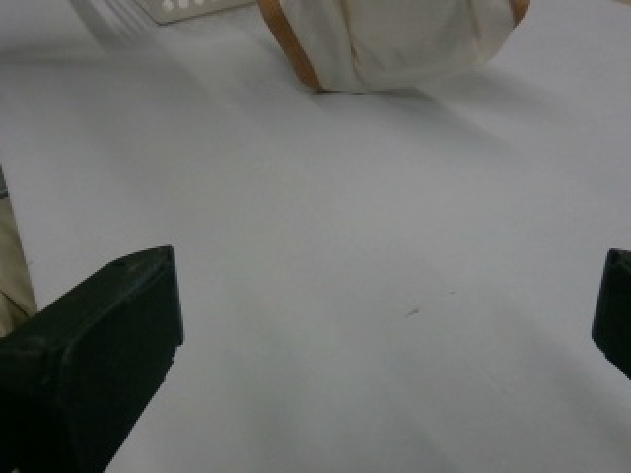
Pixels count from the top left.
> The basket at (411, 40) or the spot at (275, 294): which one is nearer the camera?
spot at (275, 294)
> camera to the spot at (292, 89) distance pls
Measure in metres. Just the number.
0.298
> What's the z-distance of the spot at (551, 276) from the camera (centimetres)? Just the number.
17.3
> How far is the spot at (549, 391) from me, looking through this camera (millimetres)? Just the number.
141
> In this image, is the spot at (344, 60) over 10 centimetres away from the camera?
Yes
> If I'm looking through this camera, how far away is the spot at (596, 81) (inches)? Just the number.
11.0
